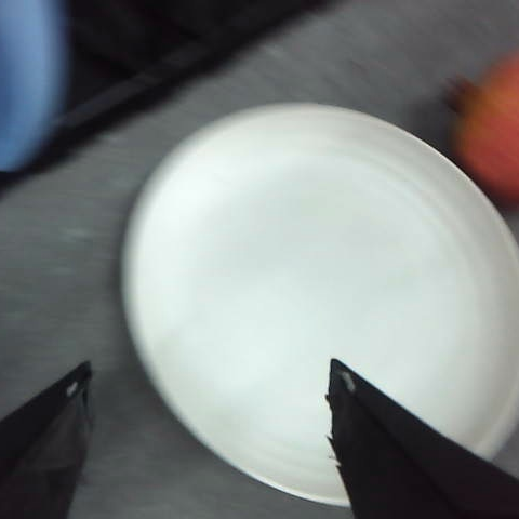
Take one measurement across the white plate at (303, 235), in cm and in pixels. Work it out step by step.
Real size ~ 21.1 cm
Opposite edges: (140, 357), (511, 237)
Apparent size = sqrt((511 - 140)**2 + (357 - 237)**2) = 390 px
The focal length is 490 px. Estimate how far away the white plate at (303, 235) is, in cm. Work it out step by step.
Distance = focal length * real size / apparent size = 490 * 21.1 / 390 = 26.5 cm
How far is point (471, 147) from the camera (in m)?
0.270
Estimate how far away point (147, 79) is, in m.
0.299
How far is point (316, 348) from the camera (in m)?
0.262
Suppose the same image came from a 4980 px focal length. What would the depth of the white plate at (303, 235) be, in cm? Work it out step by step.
Distance = focal length * real size / apparent size = 4980 * 21.1 / 390 = 269.4 cm
